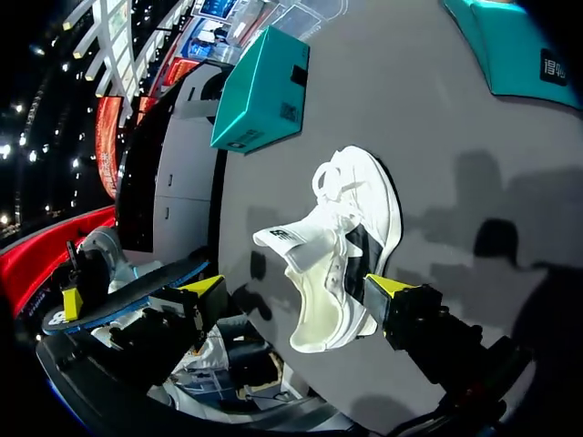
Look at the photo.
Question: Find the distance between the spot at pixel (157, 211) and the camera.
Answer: It's 204.7 centimetres away.

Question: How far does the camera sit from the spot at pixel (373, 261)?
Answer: Approximately 21.8 centimetres.

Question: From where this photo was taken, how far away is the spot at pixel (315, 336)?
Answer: Looks like 20.8 centimetres.

